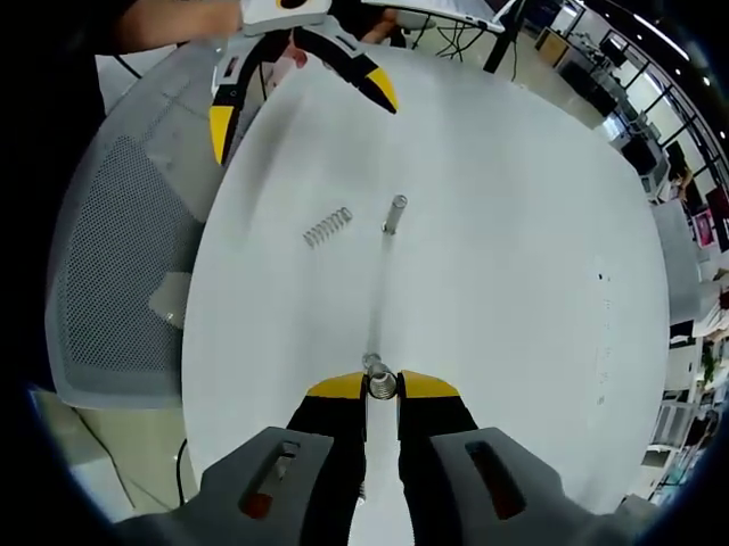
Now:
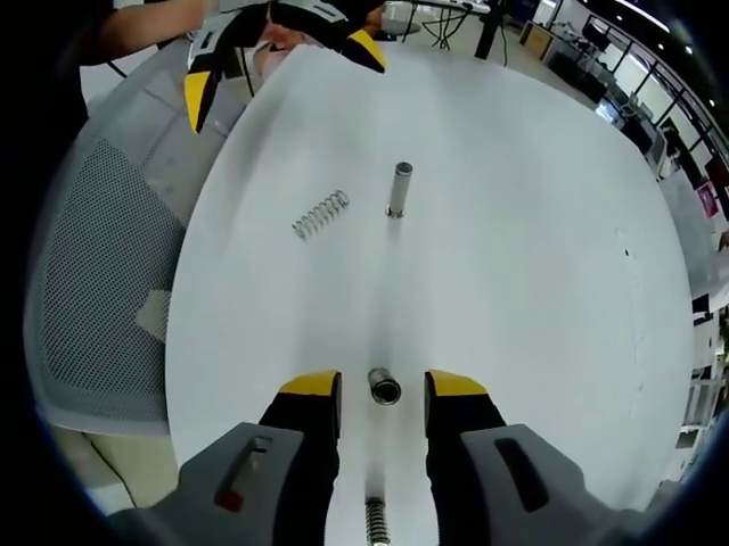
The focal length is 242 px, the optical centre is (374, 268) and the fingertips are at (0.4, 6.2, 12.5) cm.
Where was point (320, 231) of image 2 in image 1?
[326, 241]
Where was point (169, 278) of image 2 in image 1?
[184, 270]
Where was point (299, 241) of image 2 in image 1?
[307, 248]
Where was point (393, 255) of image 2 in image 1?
[388, 266]
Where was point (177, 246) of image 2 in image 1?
[192, 241]
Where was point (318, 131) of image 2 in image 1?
[328, 145]
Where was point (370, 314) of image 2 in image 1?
[364, 318]
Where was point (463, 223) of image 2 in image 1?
[448, 241]
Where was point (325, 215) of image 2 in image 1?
[331, 228]
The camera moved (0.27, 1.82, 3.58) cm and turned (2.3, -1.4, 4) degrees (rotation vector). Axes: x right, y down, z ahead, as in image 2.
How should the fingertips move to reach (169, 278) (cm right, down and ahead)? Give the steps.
In image 1: (184, 270)
Lens distortion: too large to triangulate
Estimated depth: about 19.3 cm
Right of the camera: about -22.5 cm
Down from the camera: about 1.1 cm
From the fingertips = (right, down, depth) - fingertips = (-22.5, 1.1, 19.3) - (0.4, 6.2, 12.5) = (-22.9, -5.1, 6.8) cm
Would closing now pinch that exact spot? no
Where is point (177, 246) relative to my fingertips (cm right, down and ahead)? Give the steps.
In image 1: (192, 241)
Lens distortion: too large to triangulate
Estimated depth: about 20.4 cm
Right of the camera: about -22.2 cm
Down from the camera: about -2.5 cm
From the fingertips = (right, down, depth) - fingertips = (-22.2, -2.5, 20.4) - (0.4, 6.2, 12.5) = (-22.6, -8.7, 7.9) cm
Would closing now pinch that exact spot? no
